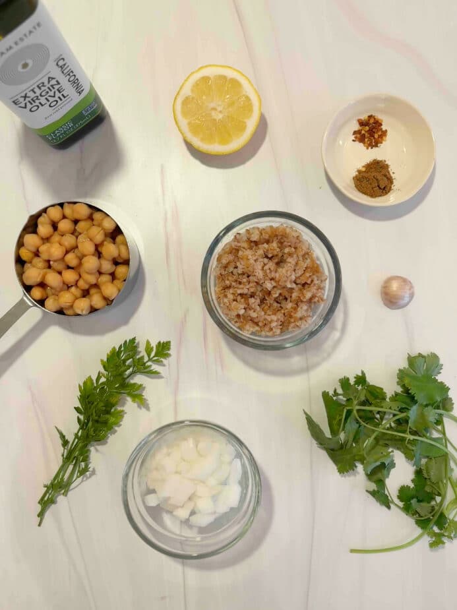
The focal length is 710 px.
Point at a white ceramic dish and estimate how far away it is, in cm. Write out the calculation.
Pixel: (394, 150)
Edge pixels: (322, 142), (434, 152)
Apparent size = √((434 - 322)² + (152 - 142)²) = 112 px
Physical size ≈ 8.1 cm
Distance = focal length × physical size / apparent size = 710 × 8.1 / 112 = 51.3 cm
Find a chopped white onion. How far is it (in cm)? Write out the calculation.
Pixel: (194, 482)
Edge pixels: (145, 504), (239, 459)
Apparent size = √((239 - 145)² + (504 - 459)²) = 104 px
Physical size ≈ 7.1 cm
Distance = focal length × physical size / apparent size = 710 × 7.1 / 104 = 48.5 cm
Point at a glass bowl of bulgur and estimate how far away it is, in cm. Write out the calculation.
Pixel: (271, 279)
Edge pixels: (202, 272), (339, 289)
Apparent size = √((339 - 202)² + (289 - 272)²) = 138 px
Physical size ≈ 9.2 cm
Distance = focal length × physical size / apparent size = 710 × 9.2 / 138 = 47.3 cm
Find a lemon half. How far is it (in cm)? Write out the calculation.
Pixel: (217, 109)
Edge pixels: (210, 65), (223, 153)
Apparent size = √((223 - 210)² + (153 - 65)²) = 89 px
Physical size ≈ 6.2 cm
Distance = focal length × physical size / apparent size = 710 × 6.2 / 89 = 49.5 cm
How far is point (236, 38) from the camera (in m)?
0.52
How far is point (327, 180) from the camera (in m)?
0.52
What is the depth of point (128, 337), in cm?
51.7
